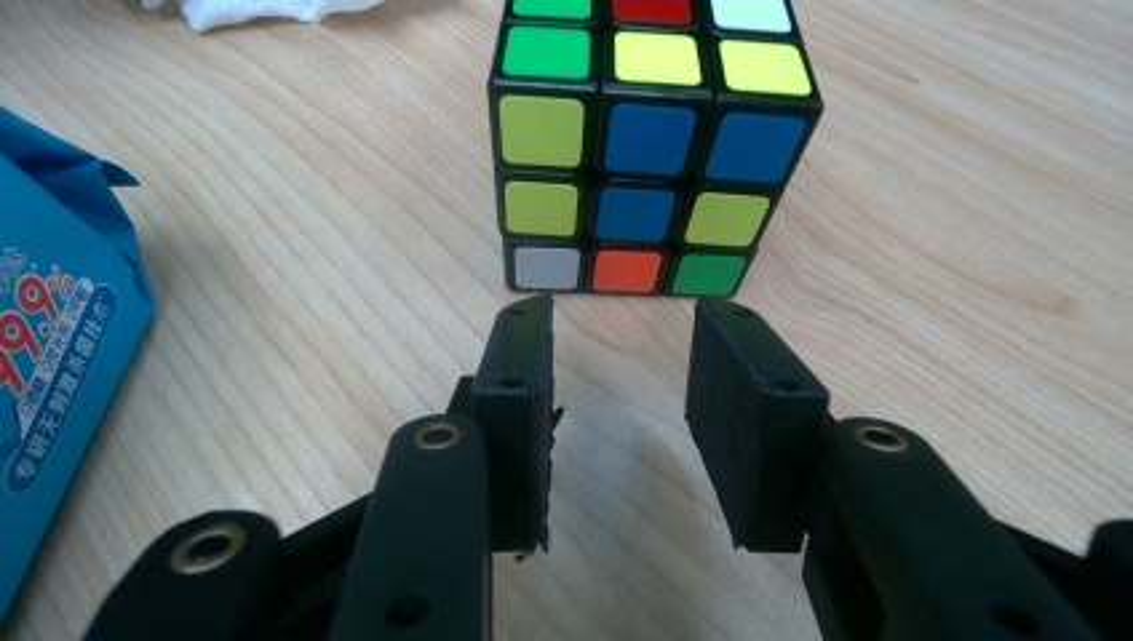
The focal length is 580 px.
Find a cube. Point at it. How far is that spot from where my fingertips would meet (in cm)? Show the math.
Where the fingertips would meet: pixel (611, 354), depth ≈ 11.2 cm
Cube: pixel (653, 142), depth ≈ 9.8 cm
Forward = object depth - fingertip depth = 9.8 - 11.2 = -1.4 cm
Right of the fingertips ≈ 0.6 cm
Down from the fingertips ≈ -3.7 cm
Total distance = √(forward² + right² + down²) = √((-1.4)² + 0.6² + (-3.7)²) = 4.0 cm
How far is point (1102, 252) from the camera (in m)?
0.16
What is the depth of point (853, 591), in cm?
6.0
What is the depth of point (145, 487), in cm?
11.1
